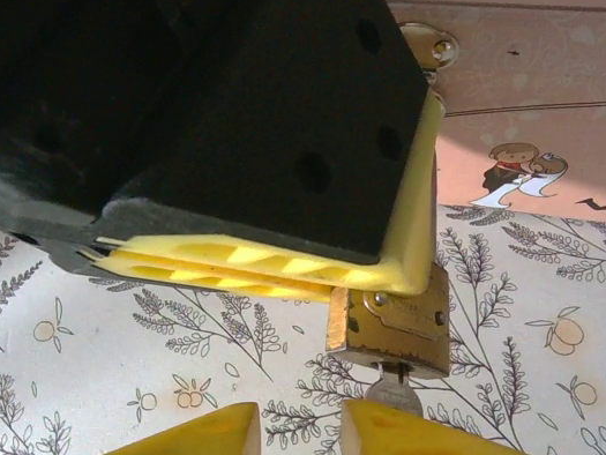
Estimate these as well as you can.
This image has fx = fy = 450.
Prompt: Looking down the gripper's axis, how far ahead of the tips is the pink box at column 547, row 79? Roughly is fine.
Response: 6 centimeters or so.

Prompt: Looking down the gripper's axis, how far ahead of the tips is the padlock at column 391, row 327? Roughly is fine.
Response: 1 centimeter or so.

Prompt: For this image, determine the depth of the key at column 391, row 395. Roughly is fine.
Response: Approximately 10 centimeters.

Prompt: Is the gripper lined up with the key at column 391, row 395 to within 0.8 centimeters? True or false?
Response: false

Prompt: How far left or right should I steer the arm to line up with the padlock at column 391, row 327? Roughly is fine.
Response: It comes to 2 centimeters right.

Prompt: How far do I shift left or right to line up with the pink box at column 547, row 79? Roughly is fine.
Response: I'd say 7 centimeters right.

Prompt: From the gripper's perspective, how far above or below its aim is the pink box at column 547, row 79? Roughly is fine.
Response: 6 centimeters up in the wrist view.

